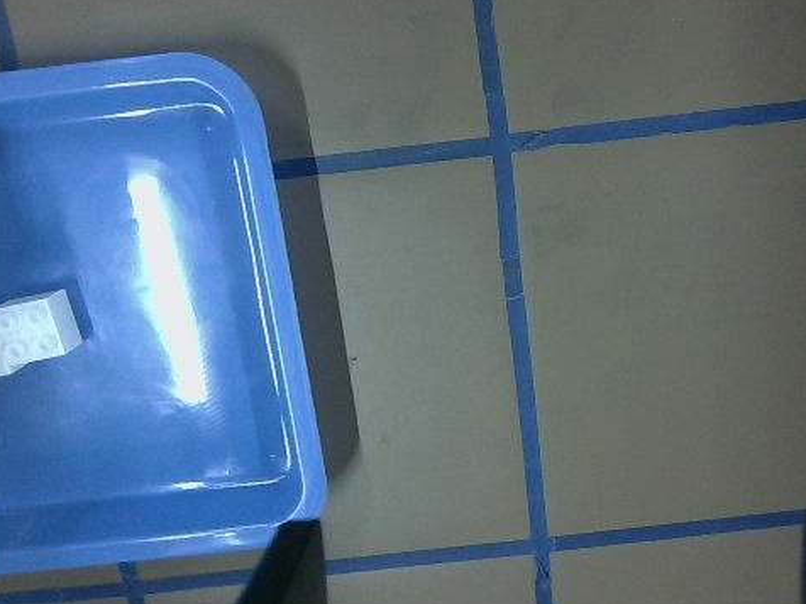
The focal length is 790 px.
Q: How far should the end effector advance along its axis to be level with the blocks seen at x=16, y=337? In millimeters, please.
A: 250 mm more.
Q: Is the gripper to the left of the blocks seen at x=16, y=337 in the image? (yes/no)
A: No.
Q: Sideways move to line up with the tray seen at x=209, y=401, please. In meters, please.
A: 0.176 m left, approximately.
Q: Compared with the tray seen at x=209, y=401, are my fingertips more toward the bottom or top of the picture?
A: The fingertips are closer to the bottom edge than the tray seen at x=209, y=401.
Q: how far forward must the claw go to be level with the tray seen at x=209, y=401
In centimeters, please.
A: Something like 27.8 cm.
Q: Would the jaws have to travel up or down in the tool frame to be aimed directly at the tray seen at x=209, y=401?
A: You'd move down.
